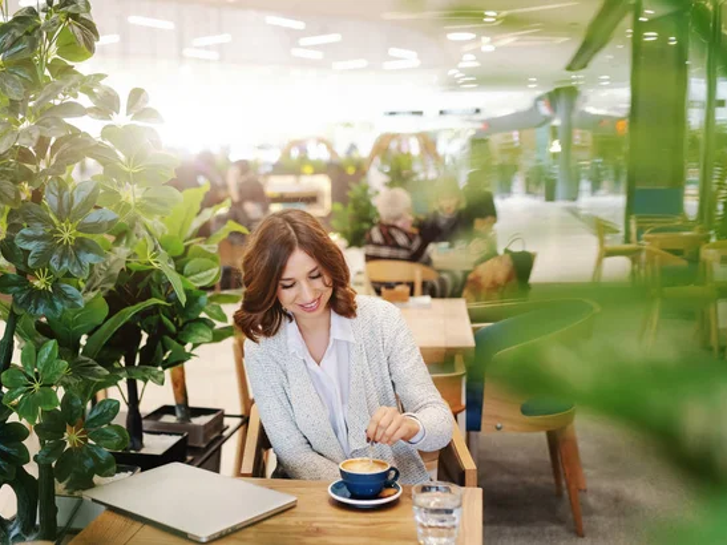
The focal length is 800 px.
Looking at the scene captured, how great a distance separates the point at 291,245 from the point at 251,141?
6.80m

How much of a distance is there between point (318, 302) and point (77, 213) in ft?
2.91

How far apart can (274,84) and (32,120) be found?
7.56 metres

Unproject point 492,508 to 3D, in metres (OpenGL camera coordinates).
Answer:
(0.60, -1.09, -3.69)

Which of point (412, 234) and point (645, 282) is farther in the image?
point (412, 234)

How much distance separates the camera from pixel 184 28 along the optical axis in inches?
345

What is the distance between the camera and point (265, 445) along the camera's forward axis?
7.96 ft

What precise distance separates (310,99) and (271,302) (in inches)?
237

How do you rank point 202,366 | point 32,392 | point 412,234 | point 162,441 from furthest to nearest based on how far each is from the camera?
point 202,366
point 412,234
point 162,441
point 32,392

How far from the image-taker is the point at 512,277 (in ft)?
0.95

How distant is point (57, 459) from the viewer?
5.33 feet

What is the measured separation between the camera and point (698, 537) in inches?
9.4

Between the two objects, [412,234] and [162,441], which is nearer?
[162,441]

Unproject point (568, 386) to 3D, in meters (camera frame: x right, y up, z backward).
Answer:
(0.07, -0.04, -0.27)

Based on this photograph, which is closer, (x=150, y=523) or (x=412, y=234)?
(x=150, y=523)

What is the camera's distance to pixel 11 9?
6.55ft

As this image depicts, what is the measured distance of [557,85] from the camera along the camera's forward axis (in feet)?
0.88

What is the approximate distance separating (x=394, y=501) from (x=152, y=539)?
1.62 ft

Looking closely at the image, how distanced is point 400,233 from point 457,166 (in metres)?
4.65

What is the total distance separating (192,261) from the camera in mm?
2416

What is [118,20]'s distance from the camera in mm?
8369

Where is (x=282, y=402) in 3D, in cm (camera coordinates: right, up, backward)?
(-23, -36, -222)

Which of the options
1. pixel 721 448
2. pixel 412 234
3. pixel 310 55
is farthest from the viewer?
pixel 412 234
